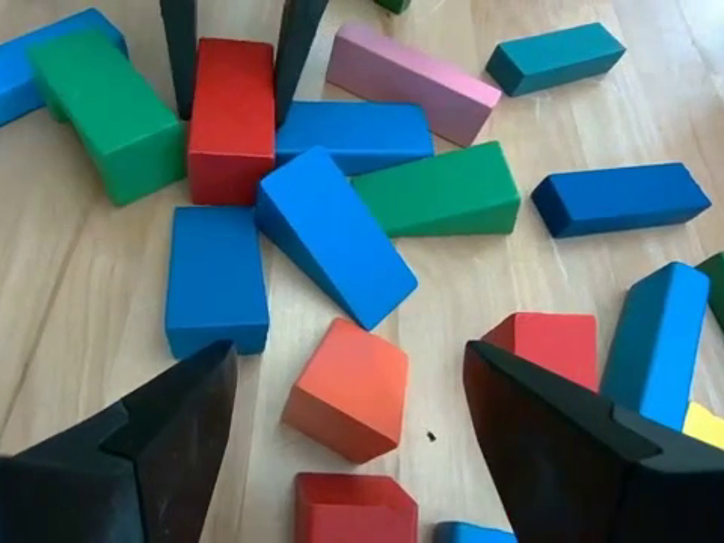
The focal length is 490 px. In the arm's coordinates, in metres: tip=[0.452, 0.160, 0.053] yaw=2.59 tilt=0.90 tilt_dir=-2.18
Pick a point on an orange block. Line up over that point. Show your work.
Orange block: at (347, 386)
Going straight down, the gripper lands at: (340, 384)
Error right in the image ≈ 0.002 m
Error up in the image ≈ 0.000 m
Image right, in the arm's axes = (cos(yaw), sin(yaw)) = (cos(2.59), sin(2.59)) = (-0.852, 0.524)
Image up, in the arm's axes = (-sin(yaw), cos(yaw)) = (-0.524, -0.852)
Move = error right × image right + error up × image up = 0.002 × (-0.852, 0.524) + 0.000 × (-0.524, -0.852) = (-0.002, 0.001) m
Target = tip + move = (0.452, 0.160) + (-0.002, 0.001) = (0.450, 0.161) m
Length of the move = √((-0.002)² + 0.001²) = 0.002 m
Lined up before moving (within 0.02 m)? 0.002 < 0.02, so yes
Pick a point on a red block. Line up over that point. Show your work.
Red block: at (350, 510)
Going straight down, the gripper lands at: (340, 384)
Error right in the image ≈ 0.003 m
Error up in the image ≈ -0.029 m
Image right, in the arm's axes = (cos(yaw), sin(yaw)) = (cos(2.59), sin(2.59)) = (-0.852, 0.524)
Image up, in the arm's axes = (-sin(yaw), cos(yaw)) = (-0.524, -0.852)
Move = error right × image right + error up × image up = 0.003 × (-0.852, 0.524) + (-0.029) × (-0.524, -0.852) = (0.013, 0.026) m
Target = tip + move = (0.452, 0.160) + (0.013, 0.026) = (0.465, 0.186) m
Length of the move = √(0.013² + 0.026²) = 0.029 m
Lined up before moving (within 0.02 m)? 0.029 ≥ 0.02, so no
